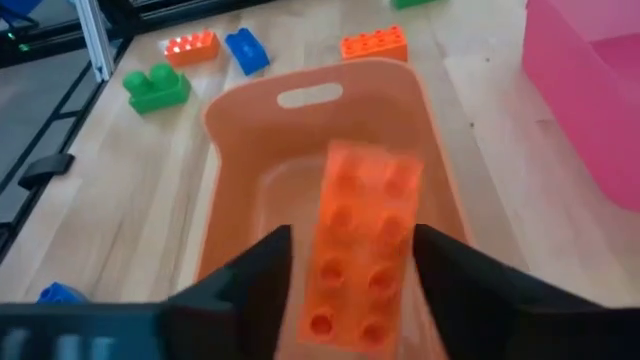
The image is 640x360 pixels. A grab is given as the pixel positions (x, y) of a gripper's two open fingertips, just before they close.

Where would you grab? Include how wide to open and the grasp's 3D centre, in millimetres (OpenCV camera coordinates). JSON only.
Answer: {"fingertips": [[227, 64], [267, 44]], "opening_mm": 54, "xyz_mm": [-88, -152, 385]}

